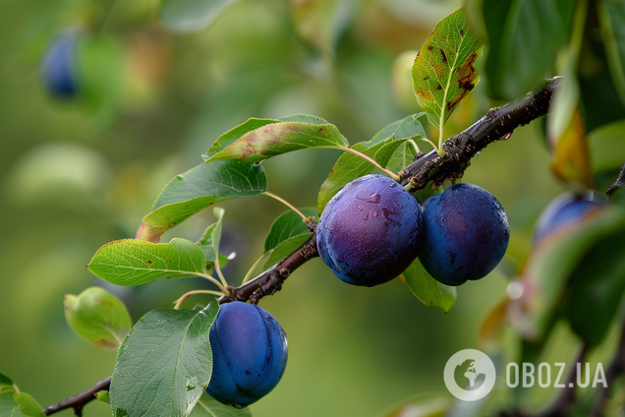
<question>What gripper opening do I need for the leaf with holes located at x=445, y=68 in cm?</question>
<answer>2.7 centimeters.</answer>
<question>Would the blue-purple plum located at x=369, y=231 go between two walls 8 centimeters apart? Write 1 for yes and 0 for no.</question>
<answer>1</answer>
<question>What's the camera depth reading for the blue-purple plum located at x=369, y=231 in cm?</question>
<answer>35.2 centimeters.</answer>
